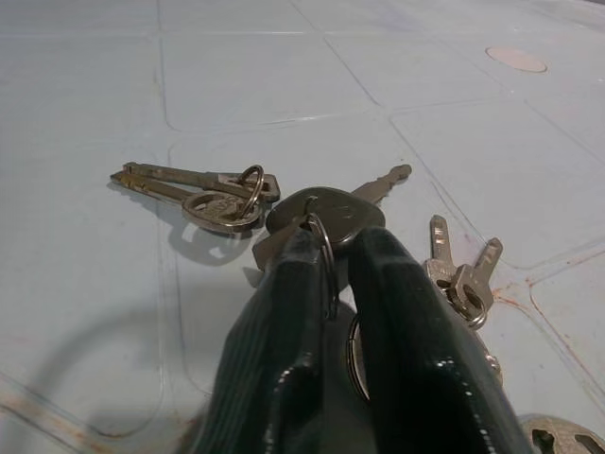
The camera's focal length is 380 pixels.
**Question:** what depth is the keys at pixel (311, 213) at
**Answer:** About 5.0 in from the camera.

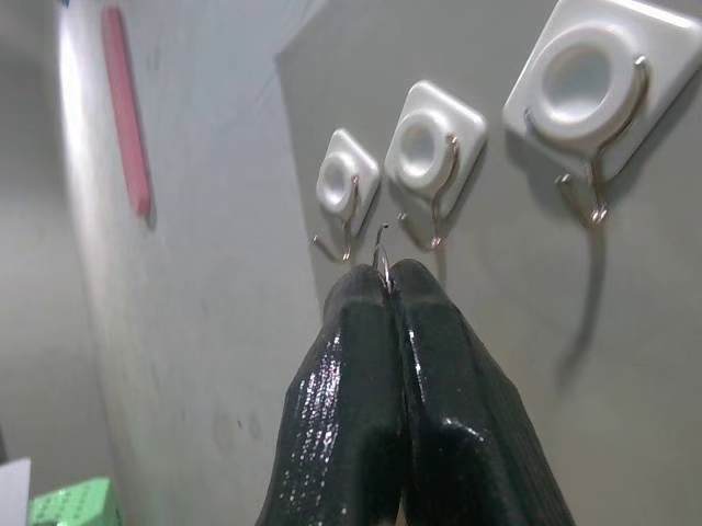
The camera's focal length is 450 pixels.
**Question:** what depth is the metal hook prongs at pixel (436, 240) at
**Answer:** About 7.2 in from the camera.

